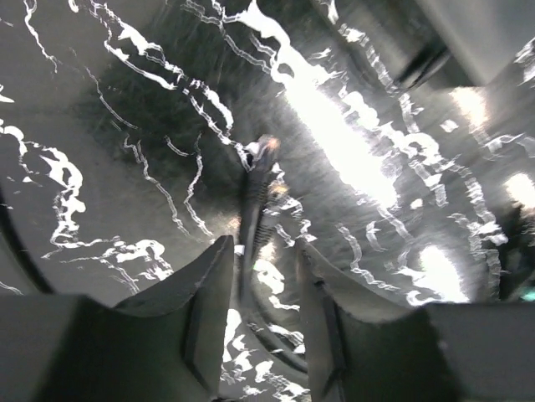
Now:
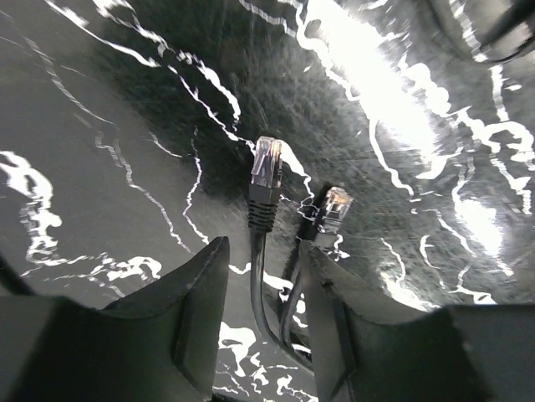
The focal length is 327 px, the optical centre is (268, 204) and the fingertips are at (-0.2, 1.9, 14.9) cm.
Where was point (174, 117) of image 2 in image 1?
[184, 125]
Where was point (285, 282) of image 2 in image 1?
[266, 264]
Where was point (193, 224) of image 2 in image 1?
[193, 211]
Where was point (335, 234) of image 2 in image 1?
[304, 220]
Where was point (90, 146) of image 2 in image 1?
[118, 146]
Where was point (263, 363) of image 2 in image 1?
[248, 346]
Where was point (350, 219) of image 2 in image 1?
[314, 208]
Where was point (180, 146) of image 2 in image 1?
[187, 146]
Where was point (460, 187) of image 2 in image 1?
[392, 182]
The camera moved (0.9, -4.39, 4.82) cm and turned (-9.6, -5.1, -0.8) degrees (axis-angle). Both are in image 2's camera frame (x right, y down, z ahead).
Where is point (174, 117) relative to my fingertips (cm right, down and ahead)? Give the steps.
In image 1: (184, 125)
Lens distortion: small
Corrected for the turn = (184, 125) rotated by (9.6, 5.1, 0.8) degrees = (212, 65)
Shift in y = 65 - 117 = -52 px
Pixels from centre = 65 - 204 = -139 px
Depth = (focal length × move down - pixels from centre × move ahead) / shift = (327 × (-4.39) - (-139) × 4.82) / (-52) = (-1435.53 - (-669.98)) / (-52) = -765.55 / (-52) = 14.7 cm
Right of the camera = (x - centre x) × depth / focal length = (174 - 268) × 14.7 / 327 = -4.2 cm
Down from the camera = (y - centre y) × depth / focal length = (117 - 204) × 14.7 / 327 = -3.9 cm
Offset = (right, down, depth) - fingertips = (-4.2, -3.9, 14.7) - (-0.2, 1.9, 14.9) = (-4.0, -5.8, -0.2) cm
Between the fingers? no
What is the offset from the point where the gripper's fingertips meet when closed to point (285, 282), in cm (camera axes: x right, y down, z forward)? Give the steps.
In image 1: (266, 264)
Lens distortion: small
Corrected for the turn = (266, 264) rotated by (9.6, 5.1, 0.8) degrees = (295, 209)
Shift in y = 209 - 282 = -73 px
Pixels from centre = 209 - 204 = 5 px
Depth = (focal length × move down - pixels from centre × move ahead) / shift = (327 × (-4.39) - 5 × 4.82) / (-73) = (-1435.53 - 24.1) / (-73) = -1459.63 / (-73) = 20.0 cm
Right of the camera = (x - centre x) × depth / focal length = (285 - 268) × 20.0 / 327 = 1.0 cm
Down from the camera = (y - centre y) × depth / focal length = (282 - 204) × 20.0 / 327 = 4.8 cm
Offset = (right, down, depth) - fingertips = (1.0, 4.8, 20.0) - (-0.2, 1.9, 14.9) = (1.2, 2.9, 5.1) cm
Between the fingers? no
